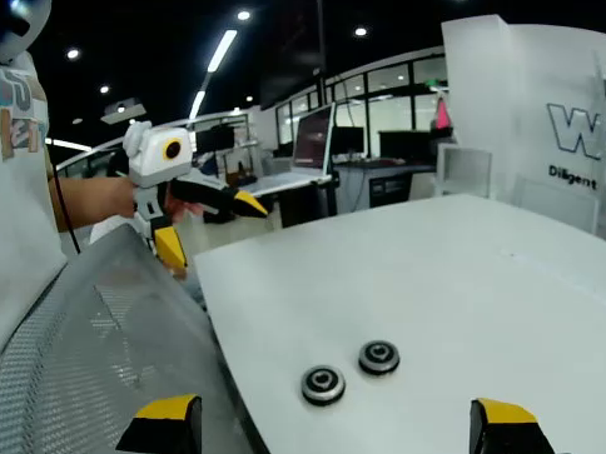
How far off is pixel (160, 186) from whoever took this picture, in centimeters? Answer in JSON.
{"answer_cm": 27.7}

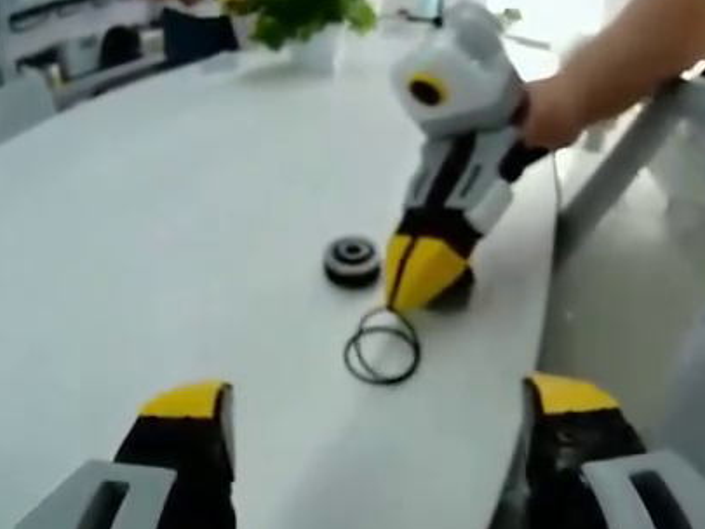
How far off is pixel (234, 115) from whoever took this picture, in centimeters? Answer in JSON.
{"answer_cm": 59.2}

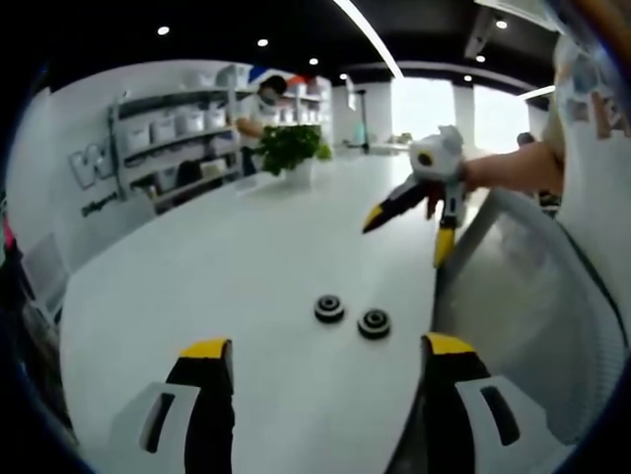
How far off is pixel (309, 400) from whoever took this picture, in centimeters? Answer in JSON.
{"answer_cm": 18.2}

